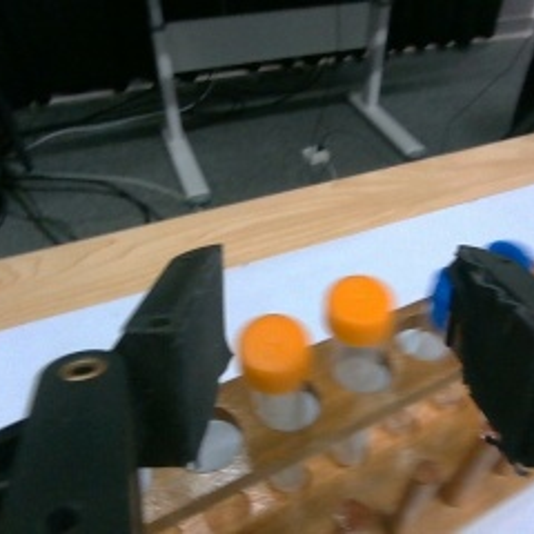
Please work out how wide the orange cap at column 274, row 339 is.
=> 0.7 inches
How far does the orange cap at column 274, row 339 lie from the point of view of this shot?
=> 5.3 inches
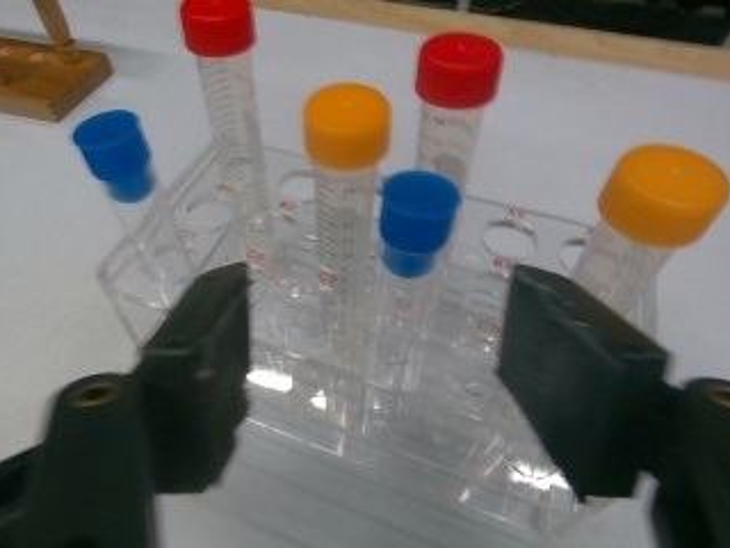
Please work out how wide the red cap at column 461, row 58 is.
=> 0.8 inches
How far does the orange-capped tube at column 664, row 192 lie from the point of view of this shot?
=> 3.7 inches
